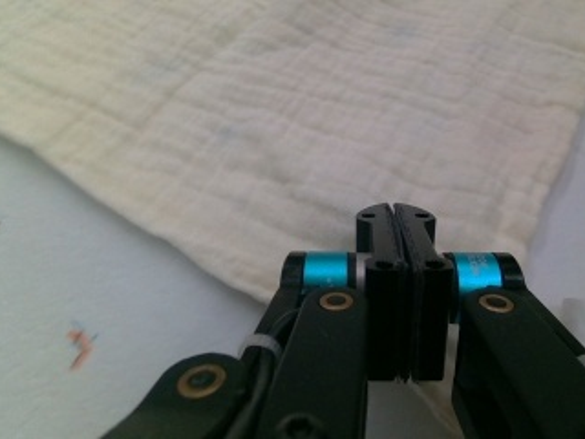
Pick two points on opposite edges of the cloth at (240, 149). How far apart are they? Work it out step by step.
Physical span ≈ 19.1 cm
Edges: (31, 149), (569, 149)
Span in pixels = 569 - 31 = 538 px
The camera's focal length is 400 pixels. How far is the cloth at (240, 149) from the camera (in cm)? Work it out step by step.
Distance = focal length × physical span / span in pixels = 400 × 19.1 / 538 = 14.2 cm
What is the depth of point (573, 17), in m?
0.172
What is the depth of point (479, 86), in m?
0.152
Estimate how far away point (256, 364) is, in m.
0.061
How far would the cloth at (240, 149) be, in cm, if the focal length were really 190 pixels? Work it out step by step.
Distance = focal length × physical span / span in pixels = 190 × 19.1 / 538 = 6.7 cm
